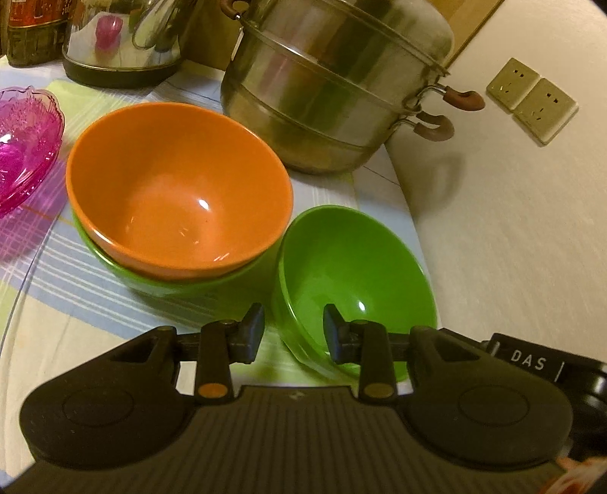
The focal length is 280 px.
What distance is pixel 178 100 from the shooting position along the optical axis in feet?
1.18

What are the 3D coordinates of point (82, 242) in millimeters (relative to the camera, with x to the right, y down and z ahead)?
(-186, 2, 195)

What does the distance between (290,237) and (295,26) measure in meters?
0.23

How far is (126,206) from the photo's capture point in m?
0.20

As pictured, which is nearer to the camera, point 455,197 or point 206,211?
point 206,211

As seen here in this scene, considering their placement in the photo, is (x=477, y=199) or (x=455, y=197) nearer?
(x=477, y=199)

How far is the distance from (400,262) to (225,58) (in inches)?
19.11

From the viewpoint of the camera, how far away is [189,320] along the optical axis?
208 millimetres

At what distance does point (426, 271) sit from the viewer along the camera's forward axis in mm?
397

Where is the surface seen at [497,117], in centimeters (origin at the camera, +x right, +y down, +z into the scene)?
(32.1, -19.6, 33.4)

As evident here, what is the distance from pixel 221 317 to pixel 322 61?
0.27m

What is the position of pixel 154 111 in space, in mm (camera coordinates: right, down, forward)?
(-111, -101, 186)

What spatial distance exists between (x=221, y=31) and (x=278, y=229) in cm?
47.1

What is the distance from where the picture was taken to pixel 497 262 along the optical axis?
0.983ft

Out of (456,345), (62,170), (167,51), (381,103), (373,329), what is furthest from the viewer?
(167,51)

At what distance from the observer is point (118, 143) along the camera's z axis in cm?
17.3

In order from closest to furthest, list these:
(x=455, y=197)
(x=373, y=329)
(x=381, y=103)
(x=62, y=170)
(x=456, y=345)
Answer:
(x=456, y=345) < (x=373, y=329) < (x=62, y=170) < (x=381, y=103) < (x=455, y=197)

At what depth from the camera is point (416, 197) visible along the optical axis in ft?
1.58

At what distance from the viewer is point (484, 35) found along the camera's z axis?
357mm

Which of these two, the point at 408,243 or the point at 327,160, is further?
the point at 408,243

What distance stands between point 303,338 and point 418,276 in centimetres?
14.3

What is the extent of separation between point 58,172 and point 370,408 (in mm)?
327

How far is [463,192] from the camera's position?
38.3cm
